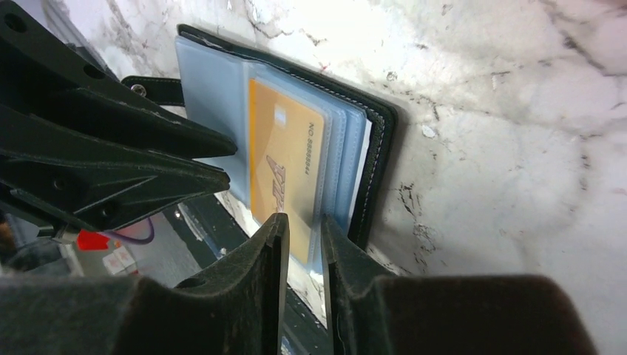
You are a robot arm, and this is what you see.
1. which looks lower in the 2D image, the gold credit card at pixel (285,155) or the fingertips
The fingertips.
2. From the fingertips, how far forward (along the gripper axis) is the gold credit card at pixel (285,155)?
3 centimeters.
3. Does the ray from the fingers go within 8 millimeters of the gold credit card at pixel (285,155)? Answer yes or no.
No.
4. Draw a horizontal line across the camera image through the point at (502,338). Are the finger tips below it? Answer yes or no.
No.
